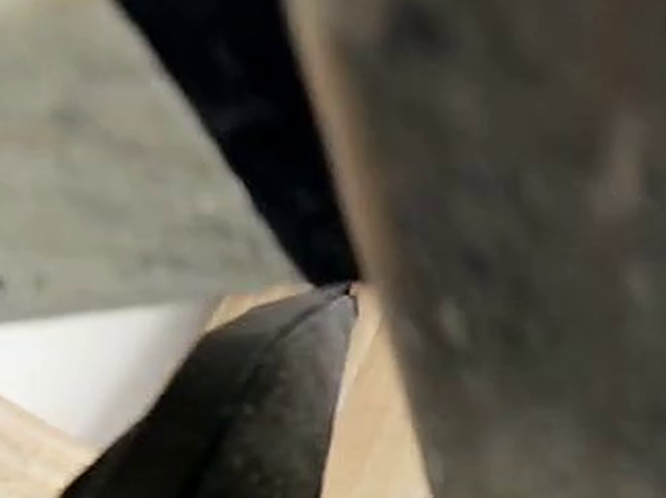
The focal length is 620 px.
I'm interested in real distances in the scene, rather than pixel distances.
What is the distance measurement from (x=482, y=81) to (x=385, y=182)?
11 mm

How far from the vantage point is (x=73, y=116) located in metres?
0.051

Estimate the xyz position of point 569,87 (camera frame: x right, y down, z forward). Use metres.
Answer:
(0.015, -0.010, 0.037)

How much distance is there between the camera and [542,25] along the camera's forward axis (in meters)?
0.036

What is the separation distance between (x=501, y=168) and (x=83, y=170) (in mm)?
32

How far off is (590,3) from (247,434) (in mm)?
54

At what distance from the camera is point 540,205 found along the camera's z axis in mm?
42

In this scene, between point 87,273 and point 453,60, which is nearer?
point 453,60

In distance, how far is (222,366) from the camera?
0.075 meters

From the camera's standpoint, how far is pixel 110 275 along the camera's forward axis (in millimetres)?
60

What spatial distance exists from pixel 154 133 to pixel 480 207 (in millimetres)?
24

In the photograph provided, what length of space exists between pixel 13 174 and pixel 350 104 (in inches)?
1.12

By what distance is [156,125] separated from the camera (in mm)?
49

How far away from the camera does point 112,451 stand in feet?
0.227

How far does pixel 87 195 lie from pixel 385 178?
0.024 m

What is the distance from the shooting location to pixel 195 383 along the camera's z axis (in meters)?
0.073

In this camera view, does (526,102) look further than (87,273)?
No

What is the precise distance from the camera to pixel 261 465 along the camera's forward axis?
0.073m

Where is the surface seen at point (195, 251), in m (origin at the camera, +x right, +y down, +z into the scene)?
(-0.011, 0.000, 0.055)

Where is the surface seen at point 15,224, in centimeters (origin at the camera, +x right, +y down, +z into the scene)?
(-2.5, -0.2, 5.9)
